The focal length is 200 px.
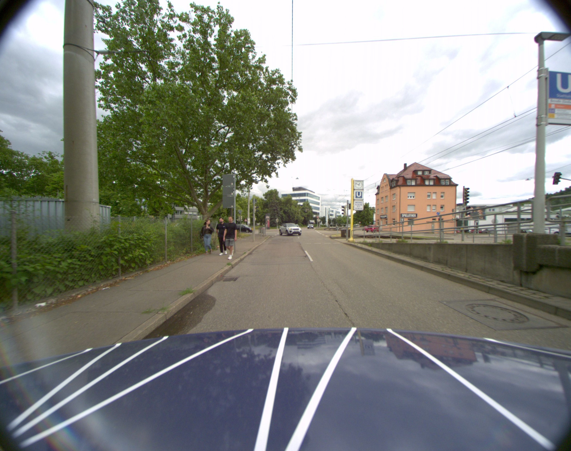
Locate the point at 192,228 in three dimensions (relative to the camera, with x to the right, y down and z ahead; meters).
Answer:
(-4.37, 0.03, 9.29)

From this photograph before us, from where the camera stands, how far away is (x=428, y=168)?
51.2 m

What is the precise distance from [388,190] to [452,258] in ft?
187

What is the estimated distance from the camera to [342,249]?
11.5 meters

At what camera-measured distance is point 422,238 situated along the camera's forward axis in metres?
19.8

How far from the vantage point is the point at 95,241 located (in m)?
4.81

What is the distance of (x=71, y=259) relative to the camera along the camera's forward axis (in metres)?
4.01

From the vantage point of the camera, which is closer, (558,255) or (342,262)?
(558,255)

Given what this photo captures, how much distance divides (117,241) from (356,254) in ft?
29.8

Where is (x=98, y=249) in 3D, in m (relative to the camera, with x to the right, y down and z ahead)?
(-4.35, 0.49, 4.63)

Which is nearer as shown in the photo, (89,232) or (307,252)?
(89,232)

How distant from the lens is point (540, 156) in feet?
12.3

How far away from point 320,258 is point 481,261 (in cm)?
522

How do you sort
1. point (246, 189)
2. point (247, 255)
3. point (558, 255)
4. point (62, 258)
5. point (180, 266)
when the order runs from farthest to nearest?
1. point (246, 189)
2. point (247, 255)
3. point (180, 266)
4. point (62, 258)
5. point (558, 255)

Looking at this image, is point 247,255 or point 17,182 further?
point 17,182

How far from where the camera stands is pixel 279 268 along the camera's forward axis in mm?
7611

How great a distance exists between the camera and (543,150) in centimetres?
372

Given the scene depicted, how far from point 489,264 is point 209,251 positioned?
9.48 metres

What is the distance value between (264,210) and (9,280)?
7640 cm

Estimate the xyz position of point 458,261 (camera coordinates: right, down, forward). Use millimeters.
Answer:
(4690, 906, 5470)

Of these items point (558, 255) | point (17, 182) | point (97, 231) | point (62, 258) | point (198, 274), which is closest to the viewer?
point (558, 255)

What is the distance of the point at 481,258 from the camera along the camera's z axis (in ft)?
15.7

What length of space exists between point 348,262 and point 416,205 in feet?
172
